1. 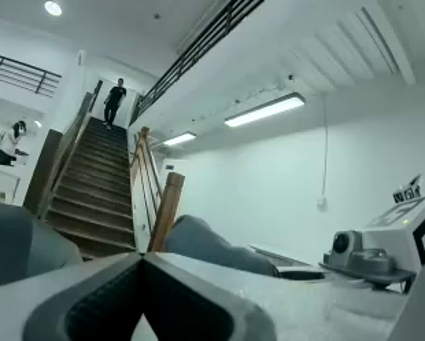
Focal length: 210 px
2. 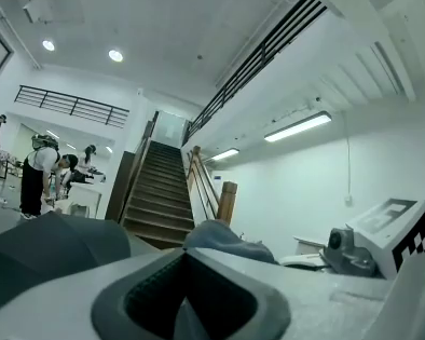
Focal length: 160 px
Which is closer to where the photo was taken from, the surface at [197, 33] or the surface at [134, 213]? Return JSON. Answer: {"answer": "surface at [134, 213]"}
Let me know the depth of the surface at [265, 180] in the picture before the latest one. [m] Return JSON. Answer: {"answer_m": 2.96}
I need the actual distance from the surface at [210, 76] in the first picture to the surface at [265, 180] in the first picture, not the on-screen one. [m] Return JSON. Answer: {"answer_m": 1.55}
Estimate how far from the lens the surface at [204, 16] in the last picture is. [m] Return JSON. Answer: {"answer_m": 3.48}
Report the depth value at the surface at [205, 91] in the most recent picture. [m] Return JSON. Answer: {"answer_m": 6.38}
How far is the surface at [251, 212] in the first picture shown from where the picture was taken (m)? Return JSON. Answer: {"answer_m": 2.97}
